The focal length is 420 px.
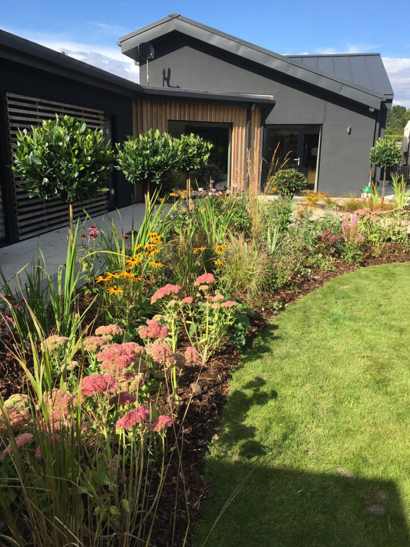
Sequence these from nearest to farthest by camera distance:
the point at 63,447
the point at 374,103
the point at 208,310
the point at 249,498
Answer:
the point at 63,447 → the point at 249,498 → the point at 208,310 → the point at 374,103

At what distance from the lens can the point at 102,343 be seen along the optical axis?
220 centimetres

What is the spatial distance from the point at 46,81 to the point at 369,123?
31.5 ft

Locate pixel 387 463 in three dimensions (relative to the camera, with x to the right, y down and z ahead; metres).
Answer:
(1.00, 1.04, 2.32)

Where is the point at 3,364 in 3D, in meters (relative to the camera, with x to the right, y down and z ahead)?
(-1.25, 0.56, 2.65)

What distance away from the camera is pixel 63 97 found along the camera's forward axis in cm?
763

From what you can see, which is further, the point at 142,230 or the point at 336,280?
the point at 336,280

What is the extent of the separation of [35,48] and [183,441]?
19.5 ft

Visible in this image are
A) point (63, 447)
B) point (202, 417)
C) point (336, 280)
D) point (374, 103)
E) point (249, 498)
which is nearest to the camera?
point (63, 447)

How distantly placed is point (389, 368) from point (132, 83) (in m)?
8.60

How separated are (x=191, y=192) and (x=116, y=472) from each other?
6.11m

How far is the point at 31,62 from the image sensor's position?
625 cm

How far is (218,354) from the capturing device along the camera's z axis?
338cm

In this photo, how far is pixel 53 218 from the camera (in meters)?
7.70

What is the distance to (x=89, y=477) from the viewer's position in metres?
1.56

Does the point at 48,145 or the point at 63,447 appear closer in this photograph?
the point at 63,447

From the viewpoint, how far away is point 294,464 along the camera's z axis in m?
2.31

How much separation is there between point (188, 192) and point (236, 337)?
3.15m

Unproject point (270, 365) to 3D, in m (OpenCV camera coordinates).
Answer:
(0.52, 0.72, 3.32)

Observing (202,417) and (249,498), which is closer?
(249,498)

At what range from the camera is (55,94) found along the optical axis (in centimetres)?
737

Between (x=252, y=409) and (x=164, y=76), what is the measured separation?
13033 millimetres

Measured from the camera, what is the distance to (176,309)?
124 inches
